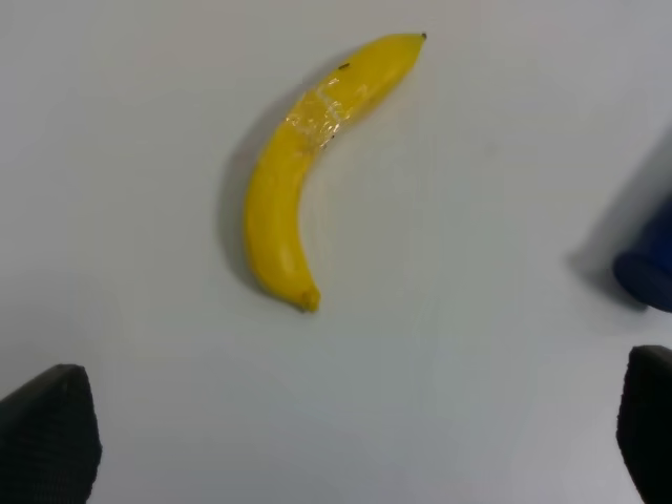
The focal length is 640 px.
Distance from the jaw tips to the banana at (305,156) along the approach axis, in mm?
253 mm

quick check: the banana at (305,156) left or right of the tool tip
left

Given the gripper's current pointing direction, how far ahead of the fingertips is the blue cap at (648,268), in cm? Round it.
22 cm

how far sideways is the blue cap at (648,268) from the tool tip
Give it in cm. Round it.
right 17 cm

